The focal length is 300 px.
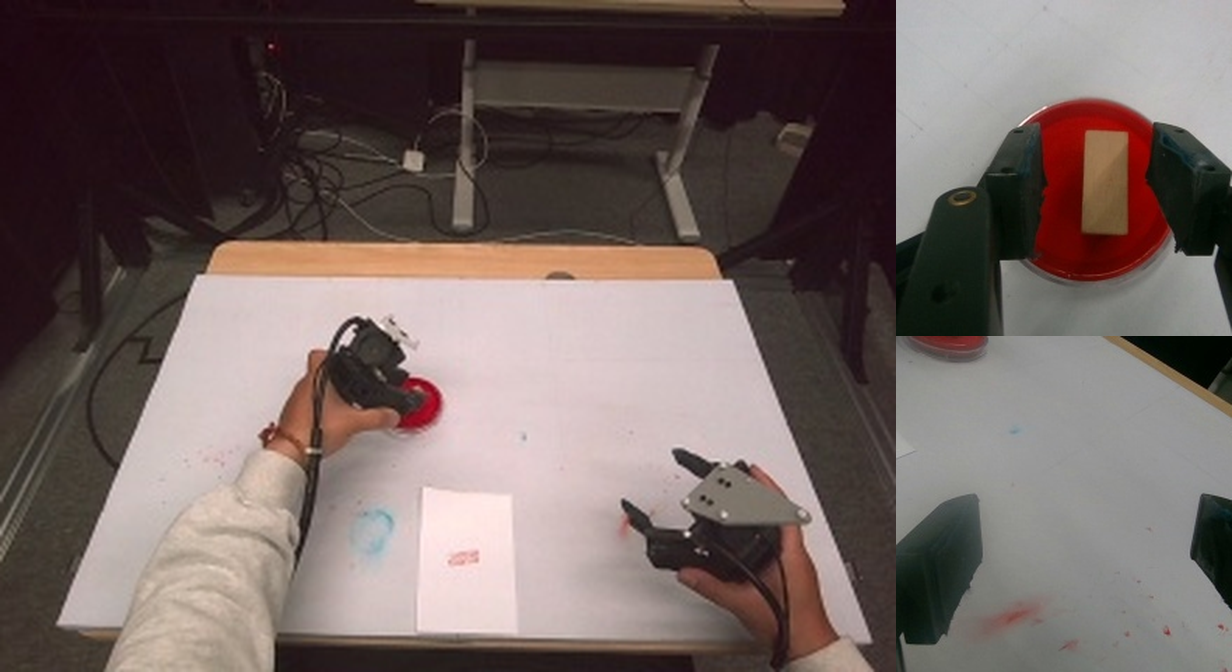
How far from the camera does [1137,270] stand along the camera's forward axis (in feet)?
0.426

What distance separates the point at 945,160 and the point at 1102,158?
80mm

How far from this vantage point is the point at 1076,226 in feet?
0.403

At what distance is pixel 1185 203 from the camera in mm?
79

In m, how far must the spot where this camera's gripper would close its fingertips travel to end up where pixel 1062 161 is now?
0.026

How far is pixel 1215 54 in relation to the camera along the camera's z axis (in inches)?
6.07

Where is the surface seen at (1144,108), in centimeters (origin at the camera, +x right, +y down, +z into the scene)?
(4.0, -2.9, 14.8)

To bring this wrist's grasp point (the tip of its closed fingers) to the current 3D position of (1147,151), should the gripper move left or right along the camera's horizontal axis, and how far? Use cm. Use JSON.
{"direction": "right", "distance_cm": 2.5}

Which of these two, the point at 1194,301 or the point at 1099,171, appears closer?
the point at 1099,171

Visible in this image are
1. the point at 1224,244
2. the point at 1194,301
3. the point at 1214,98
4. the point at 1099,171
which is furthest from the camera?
the point at 1214,98

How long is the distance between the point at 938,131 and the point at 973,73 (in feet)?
0.112

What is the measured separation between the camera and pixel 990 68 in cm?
15.7

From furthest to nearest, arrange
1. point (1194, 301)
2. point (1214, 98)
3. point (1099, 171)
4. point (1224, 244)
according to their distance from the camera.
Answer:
point (1214, 98)
point (1194, 301)
point (1099, 171)
point (1224, 244)

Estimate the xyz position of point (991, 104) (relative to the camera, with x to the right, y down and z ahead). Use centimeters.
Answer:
(-3.5, -3.1, 15.2)

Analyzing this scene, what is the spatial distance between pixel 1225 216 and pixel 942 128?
0.129 m

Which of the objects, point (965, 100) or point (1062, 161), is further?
point (965, 100)

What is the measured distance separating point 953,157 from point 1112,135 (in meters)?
0.080

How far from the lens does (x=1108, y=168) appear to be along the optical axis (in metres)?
0.103

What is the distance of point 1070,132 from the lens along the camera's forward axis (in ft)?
0.439

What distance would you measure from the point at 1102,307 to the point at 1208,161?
82 millimetres

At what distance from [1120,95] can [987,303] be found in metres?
0.124

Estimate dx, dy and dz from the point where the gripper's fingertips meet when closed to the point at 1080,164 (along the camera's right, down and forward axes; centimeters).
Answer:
(-0.4, 0.3, 2.3)

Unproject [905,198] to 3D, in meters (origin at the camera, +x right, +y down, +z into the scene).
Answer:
(-0.072, 0.014, 0.142)

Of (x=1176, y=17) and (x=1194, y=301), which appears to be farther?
(x=1176, y=17)

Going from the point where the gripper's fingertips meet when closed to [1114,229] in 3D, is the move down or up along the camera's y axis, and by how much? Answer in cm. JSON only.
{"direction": "down", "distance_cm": 2.4}

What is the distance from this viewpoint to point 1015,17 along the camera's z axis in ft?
0.537

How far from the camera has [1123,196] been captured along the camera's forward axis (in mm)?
101
